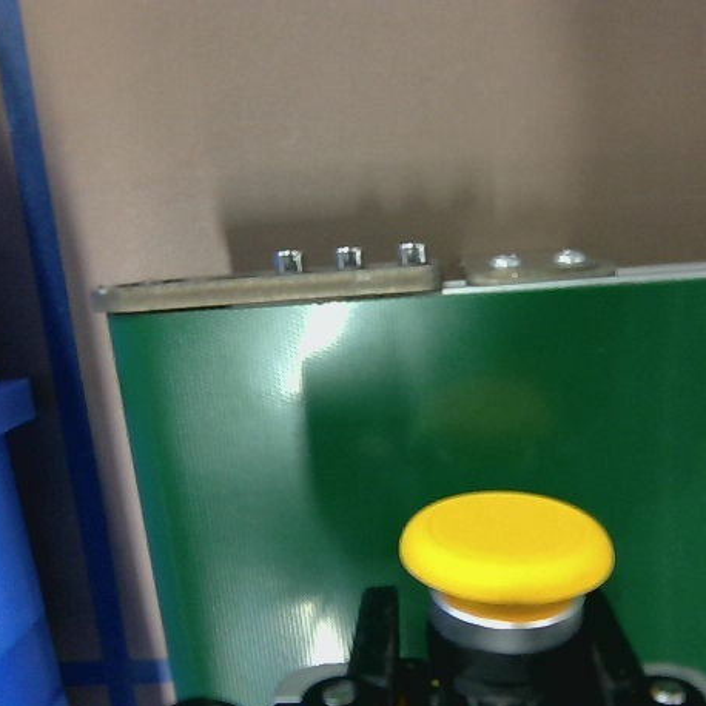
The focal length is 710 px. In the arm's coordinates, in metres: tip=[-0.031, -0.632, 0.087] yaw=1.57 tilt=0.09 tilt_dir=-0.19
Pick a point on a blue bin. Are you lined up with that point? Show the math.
Blue bin: at (0, 682)
Going straight down, the gripper lands at: (480, 491)
Error right in the image ≈ -0.154 m
Error up in the image ≈ -0.049 m
Image right, in the arm's axes = (cos(yaw), sin(yaw)) = (cos(1.57), sin(1.57)) = (0.001, 1.000)
Image up, in the arm's axes = (-sin(yaw), cos(yaw)) = (-1.000, 0.001)
Move = error right × image right + error up × image up = -0.154 × (0.001, 1.000) + (-0.049) × (-1.000, 0.001) = (0.049, -0.154) m
Target = tip + move = (-0.031, -0.632) + (0.049, -0.154) = (0.018, -0.786) m
Distance to move = √(0.049² + (-0.154)²) = 0.162 m
Lined up (within 0.02 m)? 0.162 ≥ 0.02, so no
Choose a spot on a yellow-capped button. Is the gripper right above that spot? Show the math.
Yellow-capped button: at (507, 555)
Going straight down, the gripper lands at: (480, 491)
Error right in the image ≈ 0.002 m
Error up in the image ≈ 0.028 m (measured parallel to the ground, though from here the point appears below the landing spot)
Image right, in the arm's axes = (cos(yaw), sin(yaw)) = (cos(1.57), sin(1.57)) = (0.001, 1.000)
Image up, in the arm's axes = (-sin(yaw), cos(yaw)) = (-1.000, 0.001)
Move = error right × image right + error up × image up = 0.002 × (0.001, 1.000) + 0.028 × (-1.000, 0.001) = (-0.028, 0.002) m
Target = tip + move = (-0.031, -0.632) + (-0.028, 0.002) = (-0.059, -0.630) m
Distance to move = √((-0.028)² + 0.002²) = 0.028 m
Lined up (within 0.02 m)? 0.028 ≥ 0.02, so no
